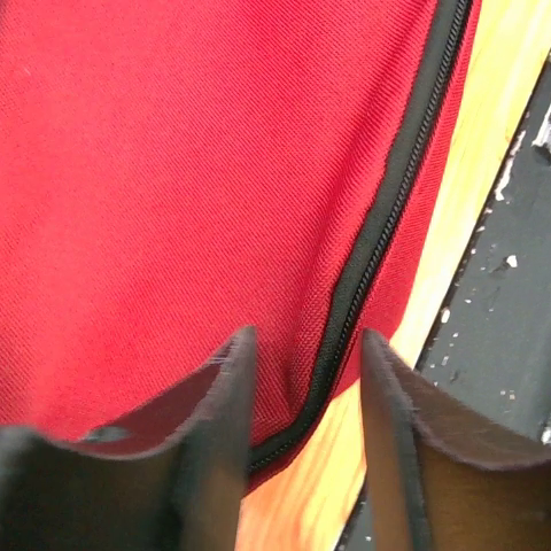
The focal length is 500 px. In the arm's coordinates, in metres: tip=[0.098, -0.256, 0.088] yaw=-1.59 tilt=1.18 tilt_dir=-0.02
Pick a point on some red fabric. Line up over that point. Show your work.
Red fabric: pixel (101, 161)
Going straight down, the gripper lands at: (307, 340)
Gap right in the picture: about -0.070 m
Gap up in the picture: about 0.060 m
Picture right, in the arm's axes = (cos(yaw), sin(yaw)) = (cos(-1.59), sin(-1.59)) = (-0.019, -1.000)
Picture up, in the arm's axes = (-sin(yaw), cos(yaw)) = (1.000, -0.019)
Move = gap right * picture right + gap up * picture up = -0.070 * (-0.019, -1.000) + 0.060 * (1.000, -0.019) = (0.061, 0.069) m
Goal = tip + move = (0.098, -0.256) + (0.061, 0.069) = (0.159, -0.187) m
Distance to move = sqrt(0.061^2 + 0.069^2) = 0.092 m
Lined up before the move (within 0.02 m)? 0.092 >= 0.02, so no
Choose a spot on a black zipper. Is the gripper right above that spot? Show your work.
Black zipper: pixel (268, 448)
Going straight down, the gripper lands at: (307, 340)
Gap right in the picture: about -0.010 m
Gap up in the picture: about -0.031 m
Picture right, in the arm's axes = (cos(yaw), sin(yaw)) = (cos(-1.59), sin(-1.59)) = (-0.019, -1.000)
Picture up, in the arm's axes = (-sin(yaw), cos(yaw)) = (1.000, -0.019)
Move = gap right * picture right + gap up * picture up = -0.010 * (-0.019, -1.000) + (-0.031) * (1.000, -0.019) = (-0.031, 0.011) m
Goal = tip + move = (0.098, -0.256) + (-0.031, 0.011) = (0.067, -0.245) m
Distance to move = sqrt((-0.031)^2 + 0.011^2) = 0.033 m
Lined up (within 0.02 m)? 0.033 >= 0.02, so no
